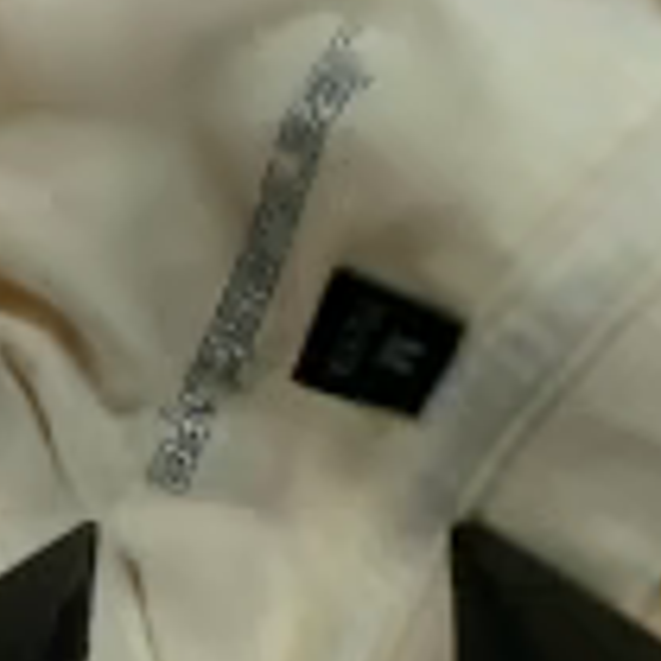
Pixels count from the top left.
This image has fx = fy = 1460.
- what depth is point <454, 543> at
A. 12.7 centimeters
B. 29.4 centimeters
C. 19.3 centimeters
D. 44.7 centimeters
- C.
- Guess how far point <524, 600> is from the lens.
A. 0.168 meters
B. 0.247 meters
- A.
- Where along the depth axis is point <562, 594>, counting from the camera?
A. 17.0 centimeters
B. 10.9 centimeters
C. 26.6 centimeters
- A.
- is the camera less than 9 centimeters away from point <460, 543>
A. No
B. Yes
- A.
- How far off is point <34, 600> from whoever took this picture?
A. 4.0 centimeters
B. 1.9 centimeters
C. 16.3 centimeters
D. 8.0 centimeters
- C.
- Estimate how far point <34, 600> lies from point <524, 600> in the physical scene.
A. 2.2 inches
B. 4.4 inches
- A.
